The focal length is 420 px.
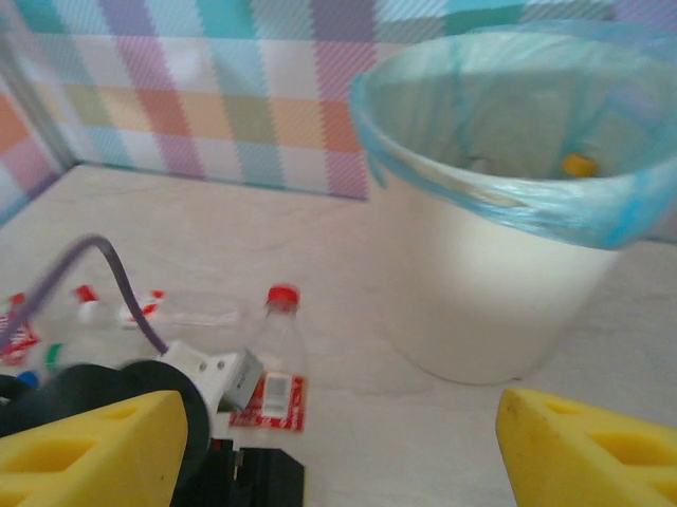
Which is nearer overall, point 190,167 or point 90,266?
point 90,266

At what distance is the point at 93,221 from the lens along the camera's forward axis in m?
0.74

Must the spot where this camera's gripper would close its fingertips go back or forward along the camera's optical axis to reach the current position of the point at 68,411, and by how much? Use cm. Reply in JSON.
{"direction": "forward", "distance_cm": 6.2}

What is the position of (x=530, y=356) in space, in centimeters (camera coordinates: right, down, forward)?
(20.4, 10.5, 42.9)

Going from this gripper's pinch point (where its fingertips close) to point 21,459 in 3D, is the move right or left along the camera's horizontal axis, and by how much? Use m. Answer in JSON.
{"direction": "left", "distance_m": 0.051}

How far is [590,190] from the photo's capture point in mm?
247

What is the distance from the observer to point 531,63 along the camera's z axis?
0.43 metres

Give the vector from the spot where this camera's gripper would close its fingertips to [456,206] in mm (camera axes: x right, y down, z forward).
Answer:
(82, -68, 188)

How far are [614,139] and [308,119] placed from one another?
42.7 cm

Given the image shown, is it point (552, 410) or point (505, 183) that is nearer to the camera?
point (552, 410)

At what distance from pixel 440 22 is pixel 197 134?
0.46 metres

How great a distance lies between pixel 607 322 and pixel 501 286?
28.5 cm

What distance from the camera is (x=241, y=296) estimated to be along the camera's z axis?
23.38 inches

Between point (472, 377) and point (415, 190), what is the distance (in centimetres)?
26.4

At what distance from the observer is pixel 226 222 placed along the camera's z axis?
0.71 metres

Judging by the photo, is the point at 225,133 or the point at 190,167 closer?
the point at 225,133

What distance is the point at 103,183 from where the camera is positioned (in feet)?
2.71

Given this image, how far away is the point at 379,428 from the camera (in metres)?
0.45

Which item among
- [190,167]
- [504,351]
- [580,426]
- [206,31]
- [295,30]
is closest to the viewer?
[580,426]

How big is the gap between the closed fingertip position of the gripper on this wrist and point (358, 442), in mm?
387

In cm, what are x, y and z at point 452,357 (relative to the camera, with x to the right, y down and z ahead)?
(12.7, 11.0, 44.3)

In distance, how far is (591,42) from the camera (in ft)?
1.28

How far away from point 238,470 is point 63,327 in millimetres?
424

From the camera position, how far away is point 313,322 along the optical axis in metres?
0.55

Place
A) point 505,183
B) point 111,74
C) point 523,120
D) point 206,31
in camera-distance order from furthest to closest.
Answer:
point 111,74 > point 206,31 > point 523,120 > point 505,183

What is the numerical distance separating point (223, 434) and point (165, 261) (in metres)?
0.35

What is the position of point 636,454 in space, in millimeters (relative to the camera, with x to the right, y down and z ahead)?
(52, 34, 70)
